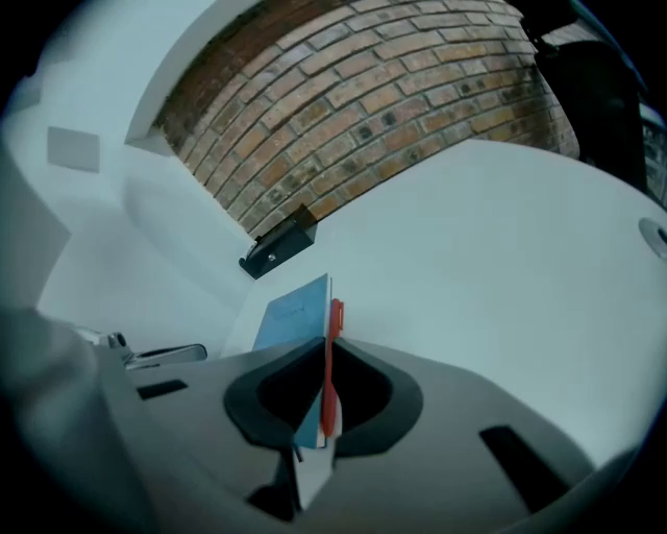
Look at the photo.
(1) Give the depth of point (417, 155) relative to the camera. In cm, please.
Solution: 37.1 centimeters
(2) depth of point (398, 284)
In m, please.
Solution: 0.172 meters
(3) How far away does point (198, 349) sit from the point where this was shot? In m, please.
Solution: 0.148 meters
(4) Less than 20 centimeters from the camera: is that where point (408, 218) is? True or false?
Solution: false
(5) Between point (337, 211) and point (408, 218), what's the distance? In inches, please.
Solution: 10.9 inches
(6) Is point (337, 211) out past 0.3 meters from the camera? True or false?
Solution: true
